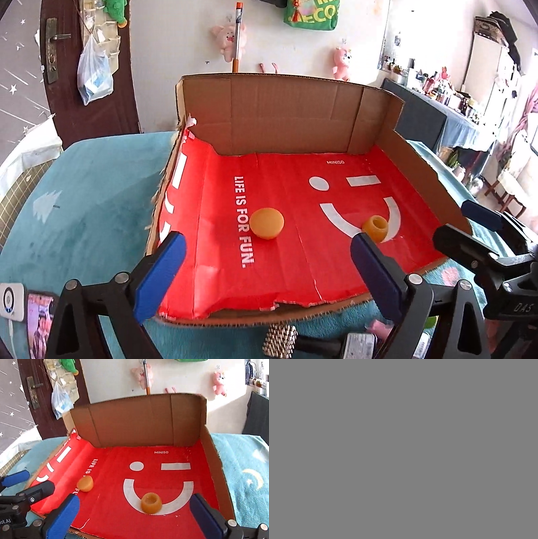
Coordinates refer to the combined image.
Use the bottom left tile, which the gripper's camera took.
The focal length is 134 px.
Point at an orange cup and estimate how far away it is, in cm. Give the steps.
Position in the image: (151, 503)
Endpoints: (140, 503), (162, 503)
Apparent size = 162 - 140 = 22 px
Physical size ≈ 3.5 cm
Depth = focal length · physical size / apparent size = 134 · 3.5 / 22 = 21.3 cm
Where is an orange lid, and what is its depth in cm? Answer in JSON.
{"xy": [85, 483], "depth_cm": 26.0}
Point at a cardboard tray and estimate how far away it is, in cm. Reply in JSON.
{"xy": [216, 457], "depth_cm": 17.9}
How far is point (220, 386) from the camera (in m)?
0.934
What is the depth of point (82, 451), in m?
0.365
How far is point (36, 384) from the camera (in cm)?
69.6
